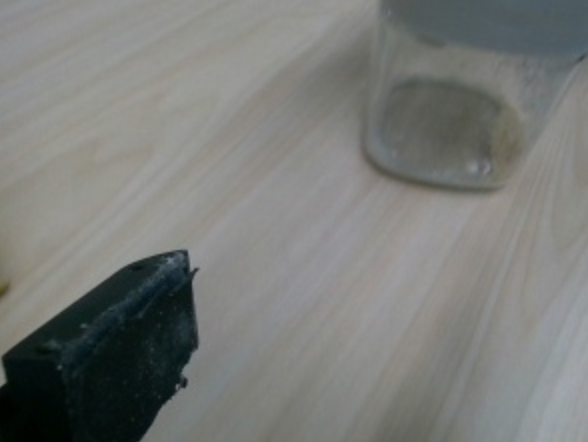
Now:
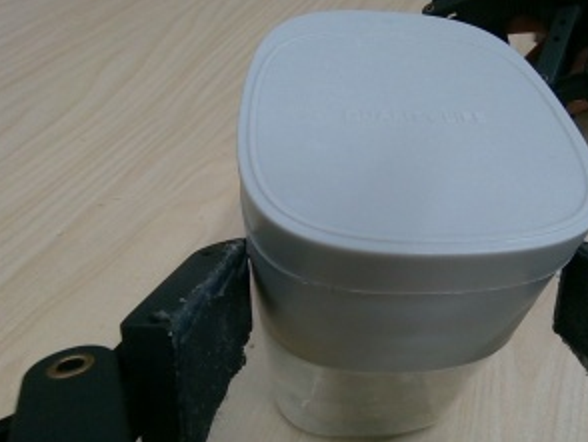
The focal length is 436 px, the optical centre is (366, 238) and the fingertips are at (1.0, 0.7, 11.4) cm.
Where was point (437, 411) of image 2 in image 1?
[502, 167]
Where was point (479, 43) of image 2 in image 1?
out of view
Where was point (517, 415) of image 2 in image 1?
[568, 204]
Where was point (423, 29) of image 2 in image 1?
out of view
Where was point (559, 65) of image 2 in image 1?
out of view
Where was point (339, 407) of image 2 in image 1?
[420, 128]
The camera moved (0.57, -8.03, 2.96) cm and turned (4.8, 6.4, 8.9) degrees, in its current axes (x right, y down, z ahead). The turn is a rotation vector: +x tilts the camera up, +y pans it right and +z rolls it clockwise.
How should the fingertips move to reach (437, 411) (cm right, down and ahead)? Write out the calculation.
Same point in image 1: (502, 167)
Lens distortion: small
Without the rotation = (502, 167) rotated by (-4.8, -6.4, -8.9) degrees = (440, 190)
Shift in y = 190 - 411 = -221 px
Pixels from centre = 190 - 238 = -48 px
Depth = (focal length × move down - pixels from centre × move ahead) / shift = (436 × (-8.03) - (-48) × 2.96) / (-221) = (-3501.08 - (-142.08)) / (-221) = -3359 / (-221) = 15.2 cm
Right of the camera = (x - centre x) × depth / focal length = (437 - 366) × 15.2 / 436 = 2.5 cm
Down from the camera = (y - centre y) × depth / focal length = (411 - 238) × 15.2 / 436 = 6.0 cm
From the fingertips = (right, down, depth) - fingertips = (2.5, 6.0, 15.2) - (1.0, 0.7, 11.4) = (1.5, 5.3, 3.8) cm
Between the fingers? no
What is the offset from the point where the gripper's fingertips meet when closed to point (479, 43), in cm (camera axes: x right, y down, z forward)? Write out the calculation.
Same point in image 1: out of view, so can't triangulate
Depth by eye ≈ 10.3 cm
Right of the camera = (x - centre x) × depth / focal length = (479 - 366) × 10.3 / 436 = 2.7 cm
Down from the camera = (y - centre y) × depth / focal length = (43 - 238) × 10.3 / 436 = -4.6 cm
From the fingertips = (right, down, depth) - fingertips = (2.7, -4.6, 10.3) - (1.0, 0.7, 11.4) = (1.7, -5.3, -1.1) cm
Between the fingers? no
